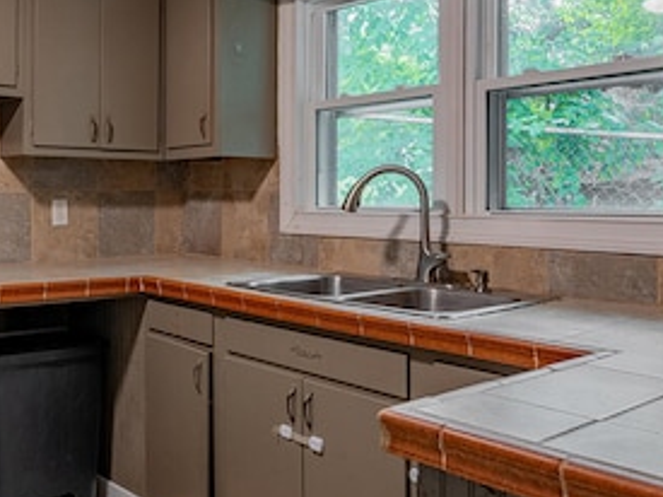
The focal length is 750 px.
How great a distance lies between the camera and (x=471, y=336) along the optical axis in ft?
5.48

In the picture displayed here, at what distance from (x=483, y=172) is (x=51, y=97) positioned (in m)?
1.65

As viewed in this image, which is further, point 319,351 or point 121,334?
point 121,334

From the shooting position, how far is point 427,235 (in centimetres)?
249

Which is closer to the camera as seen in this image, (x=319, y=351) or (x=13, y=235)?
(x=319, y=351)

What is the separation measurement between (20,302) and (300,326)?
0.92 metres

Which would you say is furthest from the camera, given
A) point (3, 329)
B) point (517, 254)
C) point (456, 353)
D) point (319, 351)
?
point (3, 329)

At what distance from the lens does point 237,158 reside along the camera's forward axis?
311cm

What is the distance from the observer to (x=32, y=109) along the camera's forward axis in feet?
9.05

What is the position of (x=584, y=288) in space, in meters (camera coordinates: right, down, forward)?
(0.70, 0.10, 2.24)

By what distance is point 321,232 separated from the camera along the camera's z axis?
2.93m

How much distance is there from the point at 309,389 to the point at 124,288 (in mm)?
853

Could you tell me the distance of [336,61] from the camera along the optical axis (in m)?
3.03

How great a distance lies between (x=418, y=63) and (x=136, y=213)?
1.48m

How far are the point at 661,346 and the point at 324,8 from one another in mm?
1992

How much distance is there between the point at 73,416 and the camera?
2.63m

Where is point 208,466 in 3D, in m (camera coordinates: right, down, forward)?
(-0.41, 0.70, 2.44)

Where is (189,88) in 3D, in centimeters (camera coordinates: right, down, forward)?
(-60, -67, 304)

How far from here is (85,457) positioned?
2682 millimetres

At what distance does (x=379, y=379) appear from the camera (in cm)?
189

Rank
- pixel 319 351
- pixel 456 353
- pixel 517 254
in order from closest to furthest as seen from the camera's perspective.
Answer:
pixel 456 353 < pixel 319 351 < pixel 517 254

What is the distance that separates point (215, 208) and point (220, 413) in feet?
3.99

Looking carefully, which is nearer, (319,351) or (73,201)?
(319,351)
